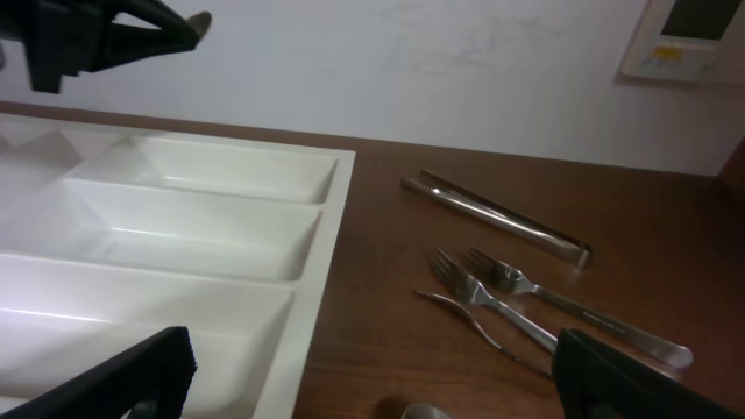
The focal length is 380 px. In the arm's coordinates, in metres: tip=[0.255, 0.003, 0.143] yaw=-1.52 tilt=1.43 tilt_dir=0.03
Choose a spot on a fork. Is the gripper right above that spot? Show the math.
Fork: pixel (492, 269)
Where the gripper would land: below the picture
Gap right in the picture ≈ 0.130 m
Gap up in the picture ≈ 0.207 m
Picture right, in the arm's axes = (cos(yaw), sin(yaw)) = (cos(-1.52), sin(-1.52)) = (0.051, -0.999)
Picture up, in the arm's axes = (-sin(yaw), cos(yaw)) = (0.999, 0.051)
Move = gap right * picture right + gap up * picture up = 0.130 * (0.051, -0.999) + 0.207 * (0.999, 0.051) = (0.213, -0.119) m
New position = tip + move = (0.255, 0.003) + (0.213, -0.119) = (0.468, -0.116) m
Distance to move = sqrt(0.213^2 + (-0.119)^2) = 0.244 m
Lined up (within 0.02 m)? 0.244 >= 0.02, so no
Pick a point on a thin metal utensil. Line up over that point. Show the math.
Thin metal utensil: pixel (435, 297)
Where the gripper would land: below the picture
Gap right in the picture ≈ 0.072 m
Gap up in the picture ≈ 0.173 m
Picture right, in the arm's axes = (cos(yaw), sin(yaw)) = (cos(-1.52), sin(-1.52)) = (0.051, -0.999)
Picture up, in the arm's axes = (-sin(yaw), cos(yaw)) = (0.999, 0.051)
Move = gap right * picture right + gap up * picture up = 0.072 * (0.051, -0.999) + 0.173 * (0.999, 0.051) = (0.176, -0.063) m
New position = tip + move = (0.255, 0.003) + (0.176, -0.063) = (0.431, -0.060) m
Distance to move = sqrt(0.176^2 + (-0.063)^2) = 0.187 m
Lined up before the move (within 0.02 m)? 0.187 >= 0.02, so no
